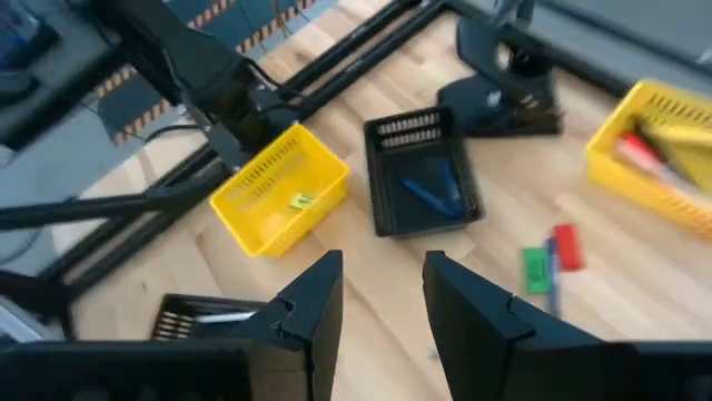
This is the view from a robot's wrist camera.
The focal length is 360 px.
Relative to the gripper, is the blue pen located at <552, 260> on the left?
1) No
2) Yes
1
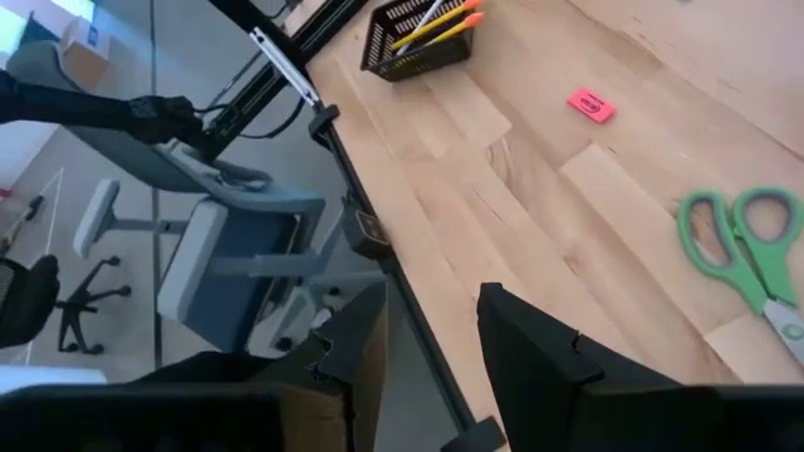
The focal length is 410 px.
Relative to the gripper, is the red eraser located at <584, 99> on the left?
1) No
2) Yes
1
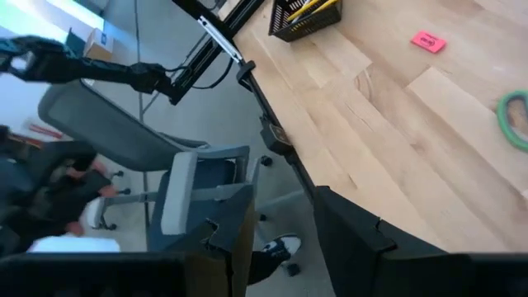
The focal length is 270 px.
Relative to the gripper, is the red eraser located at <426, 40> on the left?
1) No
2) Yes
1
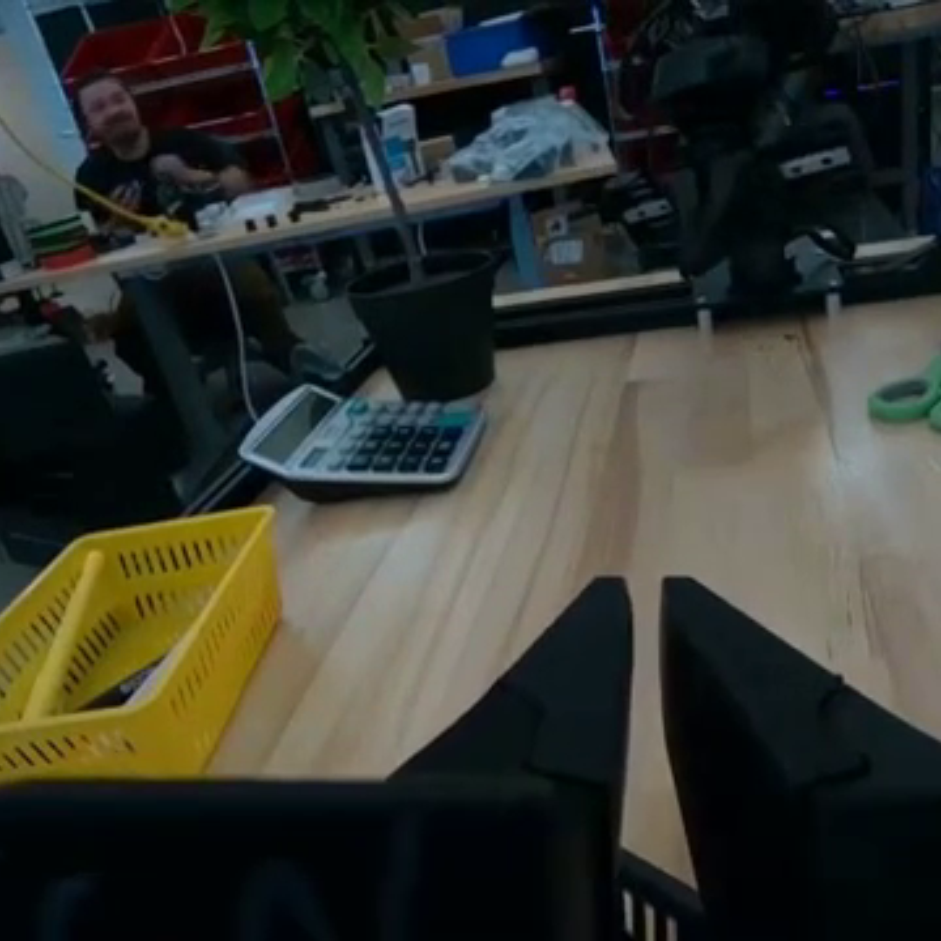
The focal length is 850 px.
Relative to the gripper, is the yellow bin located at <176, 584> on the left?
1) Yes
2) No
1
